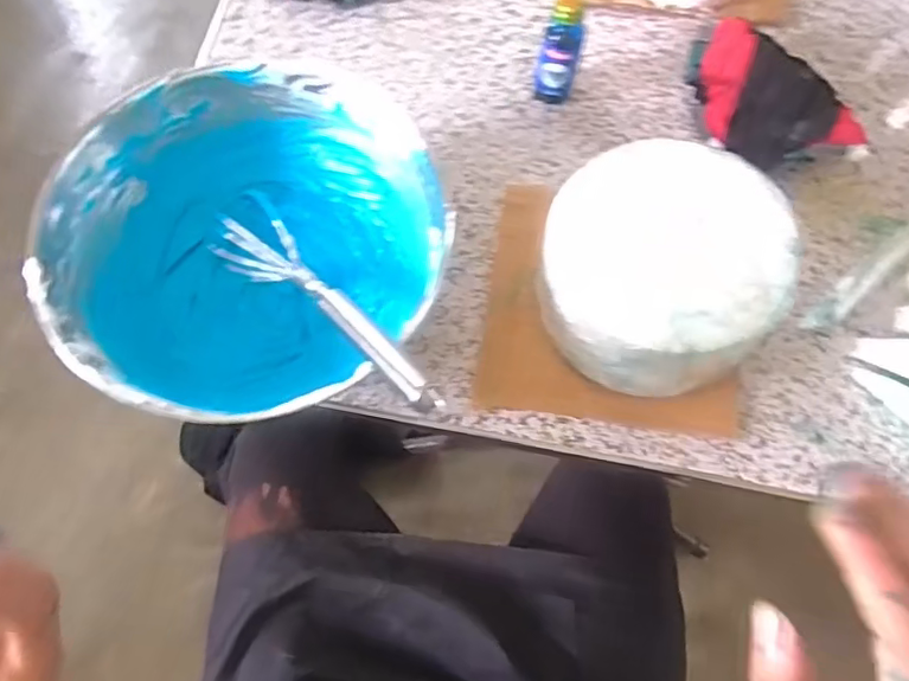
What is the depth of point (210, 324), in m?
0.391
